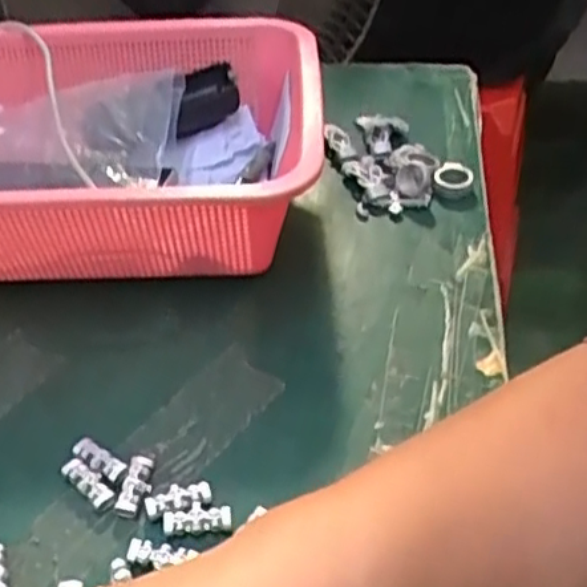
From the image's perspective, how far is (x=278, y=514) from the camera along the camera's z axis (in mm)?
275

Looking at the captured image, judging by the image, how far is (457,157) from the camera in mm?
558

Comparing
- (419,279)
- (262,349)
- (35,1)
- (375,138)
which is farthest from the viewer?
(35,1)

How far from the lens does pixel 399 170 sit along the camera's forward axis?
1.746ft

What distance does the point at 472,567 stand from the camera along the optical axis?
264mm

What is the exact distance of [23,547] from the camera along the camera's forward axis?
33.3 cm

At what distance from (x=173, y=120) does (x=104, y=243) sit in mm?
109

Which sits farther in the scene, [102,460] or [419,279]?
[419,279]

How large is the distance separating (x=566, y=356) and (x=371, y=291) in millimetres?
147

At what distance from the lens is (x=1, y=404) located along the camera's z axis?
15.60 inches

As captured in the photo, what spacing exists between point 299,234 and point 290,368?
11.2 centimetres

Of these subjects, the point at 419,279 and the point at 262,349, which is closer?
the point at 262,349

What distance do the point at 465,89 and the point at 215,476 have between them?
1.313ft

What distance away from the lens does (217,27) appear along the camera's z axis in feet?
1.773

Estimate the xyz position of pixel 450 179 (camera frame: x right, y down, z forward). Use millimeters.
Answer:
(104, -75, 534)

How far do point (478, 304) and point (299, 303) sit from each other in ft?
0.333

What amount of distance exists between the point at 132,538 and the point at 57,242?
7.00 inches

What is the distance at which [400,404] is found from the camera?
398 mm

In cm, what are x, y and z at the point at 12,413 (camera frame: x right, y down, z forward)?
(-14.5, 6.2, 39.2)

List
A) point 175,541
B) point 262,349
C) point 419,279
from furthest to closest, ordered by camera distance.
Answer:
point 419,279 → point 262,349 → point 175,541

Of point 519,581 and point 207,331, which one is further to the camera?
point 207,331

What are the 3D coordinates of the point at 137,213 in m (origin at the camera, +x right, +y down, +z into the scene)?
(-0.081, -0.041, 0.403)

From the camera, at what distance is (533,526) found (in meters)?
0.274
